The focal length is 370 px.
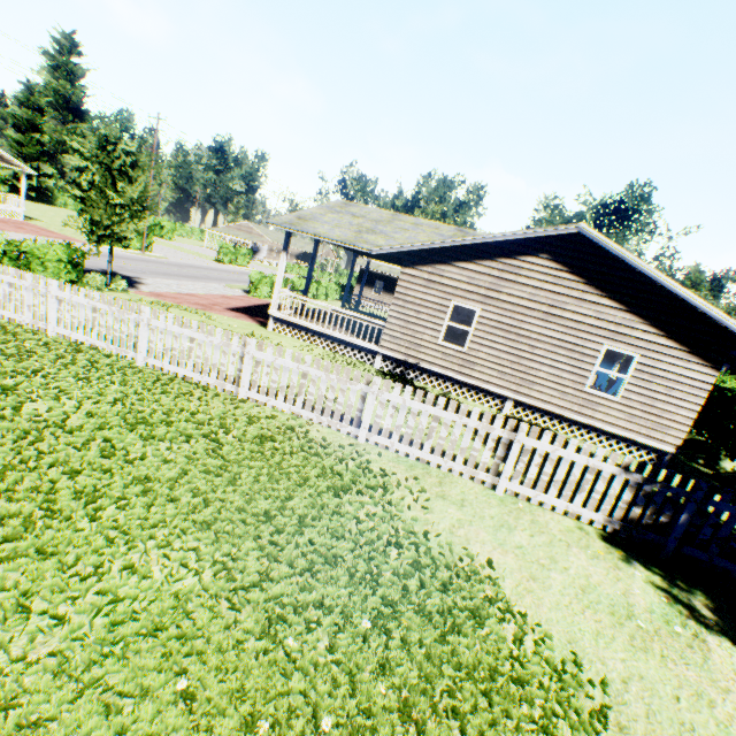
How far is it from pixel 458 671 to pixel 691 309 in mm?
12548

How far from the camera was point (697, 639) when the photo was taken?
4.04 meters

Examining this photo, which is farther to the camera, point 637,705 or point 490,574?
point 490,574

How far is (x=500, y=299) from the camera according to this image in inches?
492

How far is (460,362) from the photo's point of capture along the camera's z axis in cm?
1326

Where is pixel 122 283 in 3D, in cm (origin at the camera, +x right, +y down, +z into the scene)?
(-1186, -408, 1778)

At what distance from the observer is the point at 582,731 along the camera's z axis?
2693mm

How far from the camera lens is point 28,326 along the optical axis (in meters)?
8.32

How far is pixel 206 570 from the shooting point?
3242 mm

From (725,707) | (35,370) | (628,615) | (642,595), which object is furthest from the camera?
(35,370)

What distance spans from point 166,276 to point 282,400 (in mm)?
24304

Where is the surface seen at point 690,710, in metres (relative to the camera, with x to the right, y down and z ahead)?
(2.81, 2.98, 3.21)

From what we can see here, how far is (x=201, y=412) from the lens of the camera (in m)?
6.28

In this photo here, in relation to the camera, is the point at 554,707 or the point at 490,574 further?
the point at 490,574

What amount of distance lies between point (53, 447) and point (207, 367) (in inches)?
120

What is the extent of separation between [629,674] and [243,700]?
11.3 ft

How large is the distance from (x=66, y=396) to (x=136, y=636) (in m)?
4.79

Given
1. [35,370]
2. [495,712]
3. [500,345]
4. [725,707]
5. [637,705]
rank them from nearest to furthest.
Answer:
1. [495,712]
2. [637,705]
3. [725,707]
4. [35,370]
5. [500,345]

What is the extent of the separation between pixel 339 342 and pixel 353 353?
46.3 inches

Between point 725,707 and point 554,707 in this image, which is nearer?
point 554,707

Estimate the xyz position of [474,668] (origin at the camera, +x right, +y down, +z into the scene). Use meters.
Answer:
(0.86, 2.44, 2.99)

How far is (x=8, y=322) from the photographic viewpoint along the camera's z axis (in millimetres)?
8398

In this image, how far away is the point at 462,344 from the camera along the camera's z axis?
75.0 feet
